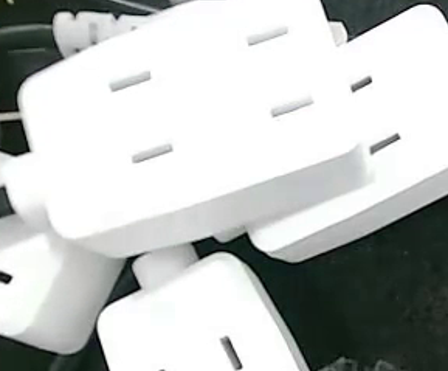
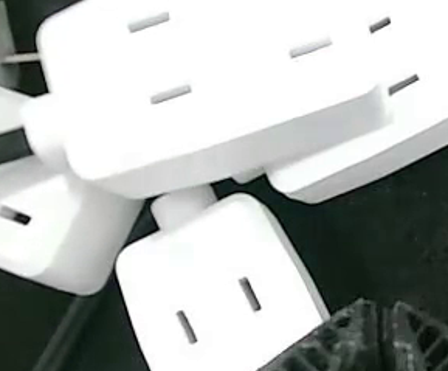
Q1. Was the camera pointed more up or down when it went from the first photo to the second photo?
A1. down

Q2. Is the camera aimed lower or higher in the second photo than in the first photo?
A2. lower

